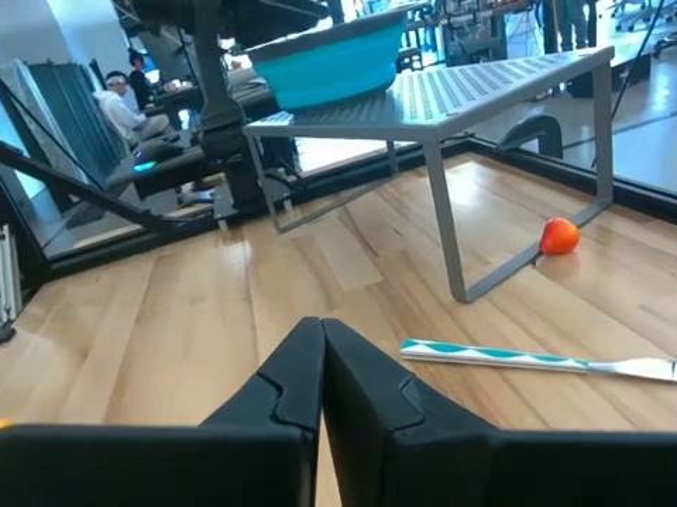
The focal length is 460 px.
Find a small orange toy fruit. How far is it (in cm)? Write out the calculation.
Location: (559, 241)
Edges: (559, 218), (559, 254)
Size in the image = 254 − 218 = 36 px
True size ≈ 3.2 cm
Depth = focal length × true size / size in the image = 460 × 3.2 / 36 = 40.9 cm
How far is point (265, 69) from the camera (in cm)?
49.1
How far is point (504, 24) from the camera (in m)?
4.192
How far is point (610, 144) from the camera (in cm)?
44.4
